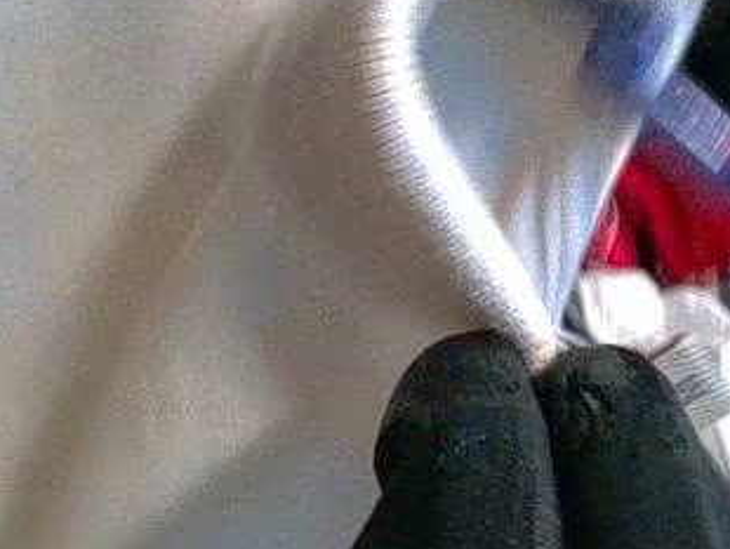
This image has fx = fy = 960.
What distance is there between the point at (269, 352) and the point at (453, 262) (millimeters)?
31 millimeters
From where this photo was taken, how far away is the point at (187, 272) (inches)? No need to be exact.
5 inches
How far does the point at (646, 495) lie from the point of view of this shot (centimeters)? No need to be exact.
7 centimeters
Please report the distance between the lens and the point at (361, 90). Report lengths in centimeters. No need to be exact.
9 centimeters
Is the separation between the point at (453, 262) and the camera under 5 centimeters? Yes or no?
no
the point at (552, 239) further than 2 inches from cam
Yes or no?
yes
